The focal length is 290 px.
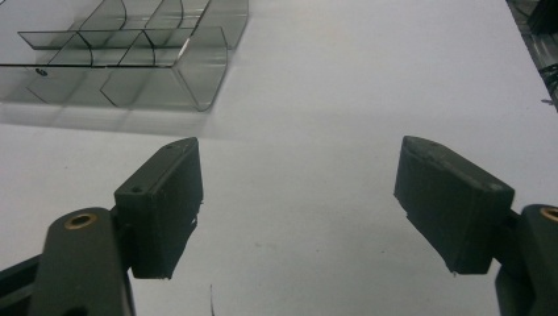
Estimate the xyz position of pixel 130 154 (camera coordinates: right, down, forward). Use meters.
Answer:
(-0.091, -0.002, 0.176)

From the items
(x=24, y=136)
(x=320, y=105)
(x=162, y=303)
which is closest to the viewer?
(x=162, y=303)

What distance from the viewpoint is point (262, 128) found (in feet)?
0.564

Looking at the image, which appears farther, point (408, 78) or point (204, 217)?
point (408, 78)

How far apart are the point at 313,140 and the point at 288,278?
2.94 inches

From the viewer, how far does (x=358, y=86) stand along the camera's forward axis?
0.180 meters

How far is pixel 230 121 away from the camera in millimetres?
179

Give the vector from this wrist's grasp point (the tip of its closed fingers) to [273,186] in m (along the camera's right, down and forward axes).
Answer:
(-0.012, 0.008, 0.037)

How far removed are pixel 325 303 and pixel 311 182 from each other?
0.056 metres

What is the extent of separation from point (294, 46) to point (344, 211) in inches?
5.23

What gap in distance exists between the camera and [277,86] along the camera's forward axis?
0.190 meters

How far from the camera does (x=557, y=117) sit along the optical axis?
14.8 cm

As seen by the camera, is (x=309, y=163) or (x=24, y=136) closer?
(x=309, y=163)

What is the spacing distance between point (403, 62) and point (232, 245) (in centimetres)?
15.5

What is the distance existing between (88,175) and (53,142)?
49 millimetres

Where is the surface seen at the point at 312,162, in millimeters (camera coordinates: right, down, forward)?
(18, 3, 154)

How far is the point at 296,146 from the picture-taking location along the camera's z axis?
0.161m

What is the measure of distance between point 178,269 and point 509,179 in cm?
16.0

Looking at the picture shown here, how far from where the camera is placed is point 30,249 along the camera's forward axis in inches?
5.81

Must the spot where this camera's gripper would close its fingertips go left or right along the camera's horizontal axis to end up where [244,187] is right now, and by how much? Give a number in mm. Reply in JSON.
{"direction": "left", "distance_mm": 27}

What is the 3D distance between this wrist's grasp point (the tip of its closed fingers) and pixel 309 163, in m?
0.042

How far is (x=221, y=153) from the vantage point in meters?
0.166

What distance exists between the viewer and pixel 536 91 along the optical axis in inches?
6.23

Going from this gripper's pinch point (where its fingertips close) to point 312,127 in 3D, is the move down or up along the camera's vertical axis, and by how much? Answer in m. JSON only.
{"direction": "up", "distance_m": 0.024}

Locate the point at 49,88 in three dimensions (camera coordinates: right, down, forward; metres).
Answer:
(-0.148, -0.045, 0.184)

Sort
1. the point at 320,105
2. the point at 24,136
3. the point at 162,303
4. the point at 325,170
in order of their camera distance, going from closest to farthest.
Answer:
1. the point at 162,303
2. the point at 325,170
3. the point at 320,105
4. the point at 24,136

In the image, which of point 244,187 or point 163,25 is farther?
point 163,25
